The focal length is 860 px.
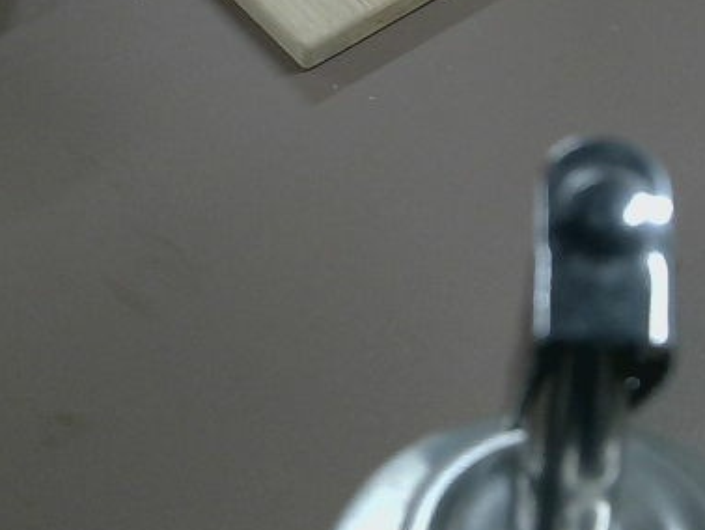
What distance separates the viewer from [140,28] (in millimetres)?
437

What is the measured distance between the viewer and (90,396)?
34.2cm

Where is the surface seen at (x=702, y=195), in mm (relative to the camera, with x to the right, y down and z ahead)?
(160, -32, 381)

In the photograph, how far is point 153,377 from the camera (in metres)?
0.345

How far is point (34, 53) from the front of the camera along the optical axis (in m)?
0.430

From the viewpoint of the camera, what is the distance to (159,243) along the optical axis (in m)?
0.375

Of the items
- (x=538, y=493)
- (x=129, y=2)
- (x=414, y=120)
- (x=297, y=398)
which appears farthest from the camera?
(x=129, y=2)

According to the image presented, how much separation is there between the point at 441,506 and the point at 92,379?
0.212m

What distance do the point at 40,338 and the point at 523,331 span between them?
0.190 m

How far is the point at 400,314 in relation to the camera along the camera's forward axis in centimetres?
35.6

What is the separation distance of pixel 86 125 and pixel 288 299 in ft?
0.430

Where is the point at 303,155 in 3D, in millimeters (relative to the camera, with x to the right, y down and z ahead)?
(-22, -50, 397)

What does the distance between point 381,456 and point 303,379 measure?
0.043 m

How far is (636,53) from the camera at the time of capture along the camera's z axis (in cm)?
42.5

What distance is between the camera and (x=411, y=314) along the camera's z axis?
0.356 metres

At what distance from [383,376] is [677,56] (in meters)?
0.230

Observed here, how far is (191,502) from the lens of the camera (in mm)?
321

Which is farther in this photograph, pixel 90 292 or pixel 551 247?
pixel 90 292

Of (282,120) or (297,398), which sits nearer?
(297,398)

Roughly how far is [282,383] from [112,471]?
6.7 centimetres

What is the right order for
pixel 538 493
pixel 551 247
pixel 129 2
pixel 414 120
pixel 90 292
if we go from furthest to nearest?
pixel 129 2
pixel 414 120
pixel 90 292
pixel 538 493
pixel 551 247

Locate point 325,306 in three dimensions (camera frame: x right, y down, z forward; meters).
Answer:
(-0.011, 0.017, 0.358)

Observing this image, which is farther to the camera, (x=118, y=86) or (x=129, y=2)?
(x=129, y=2)
